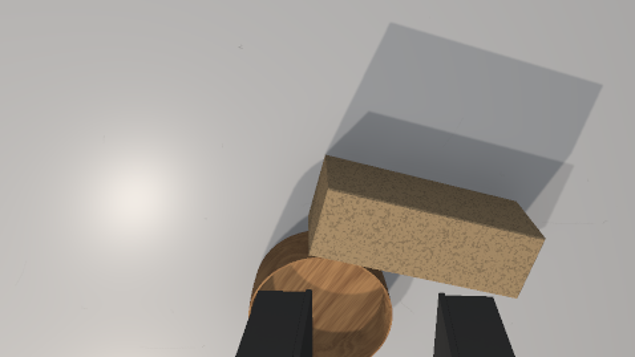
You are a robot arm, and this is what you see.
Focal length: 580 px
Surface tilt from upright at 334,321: 90 degrees
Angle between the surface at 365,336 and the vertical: 3 degrees
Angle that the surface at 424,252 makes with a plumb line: 90 degrees
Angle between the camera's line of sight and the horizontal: 68 degrees
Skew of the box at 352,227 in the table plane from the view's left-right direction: 15 degrees
